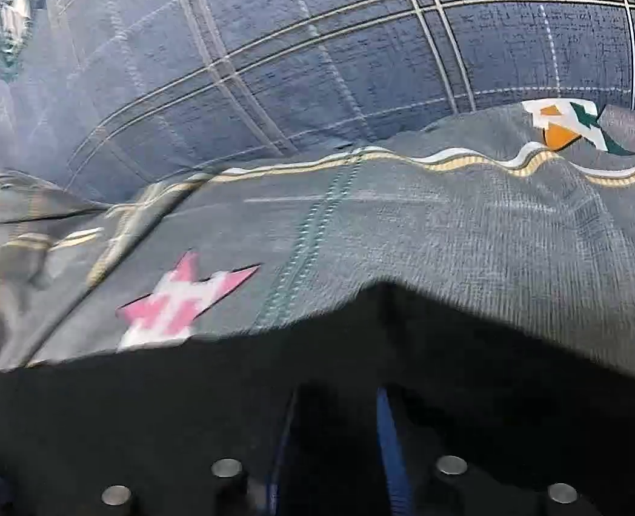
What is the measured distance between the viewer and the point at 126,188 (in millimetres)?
353

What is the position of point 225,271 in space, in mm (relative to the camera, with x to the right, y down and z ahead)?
(-55, 7, 218)

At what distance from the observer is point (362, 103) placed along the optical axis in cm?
25.7

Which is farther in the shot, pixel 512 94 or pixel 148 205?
pixel 148 205

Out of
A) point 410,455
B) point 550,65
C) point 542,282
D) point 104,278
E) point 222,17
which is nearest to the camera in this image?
point 410,455

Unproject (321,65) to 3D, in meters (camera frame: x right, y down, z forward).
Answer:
(0.001, -0.139, 0.243)

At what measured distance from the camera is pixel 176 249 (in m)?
0.259

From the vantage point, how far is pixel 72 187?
1.193 feet

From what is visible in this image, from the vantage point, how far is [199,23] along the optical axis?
0.779ft

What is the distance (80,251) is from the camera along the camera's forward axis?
33.3cm

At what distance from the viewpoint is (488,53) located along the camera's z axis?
20.7 cm

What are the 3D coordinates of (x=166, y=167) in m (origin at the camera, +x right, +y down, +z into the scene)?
(-0.142, -0.088, 0.328)

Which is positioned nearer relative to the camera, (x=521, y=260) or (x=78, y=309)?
(x=521, y=260)

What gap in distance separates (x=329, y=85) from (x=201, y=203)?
5.42 inches

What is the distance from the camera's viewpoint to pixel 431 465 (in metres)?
0.075

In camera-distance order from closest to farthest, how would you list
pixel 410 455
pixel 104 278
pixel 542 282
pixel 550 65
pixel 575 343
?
pixel 410 455
pixel 575 343
pixel 542 282
pixel 550 65
pixel 104 278

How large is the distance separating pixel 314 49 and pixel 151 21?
0.142 metres

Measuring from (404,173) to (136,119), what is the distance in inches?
9.53

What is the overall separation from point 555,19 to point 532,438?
0.253m

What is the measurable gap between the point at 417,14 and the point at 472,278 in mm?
181

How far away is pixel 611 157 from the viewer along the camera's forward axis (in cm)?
17.7

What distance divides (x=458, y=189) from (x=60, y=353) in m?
0.295

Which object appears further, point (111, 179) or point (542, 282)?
point (111, 179)
